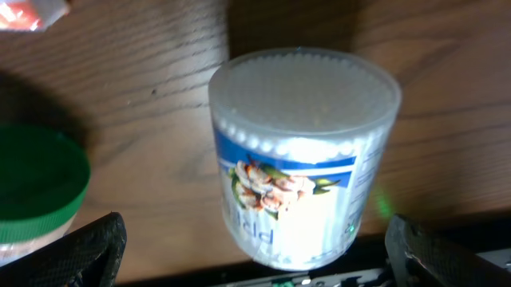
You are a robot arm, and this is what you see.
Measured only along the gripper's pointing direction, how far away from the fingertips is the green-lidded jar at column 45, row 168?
Around 0.053 m to go.
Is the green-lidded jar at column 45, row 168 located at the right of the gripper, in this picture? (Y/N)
N.
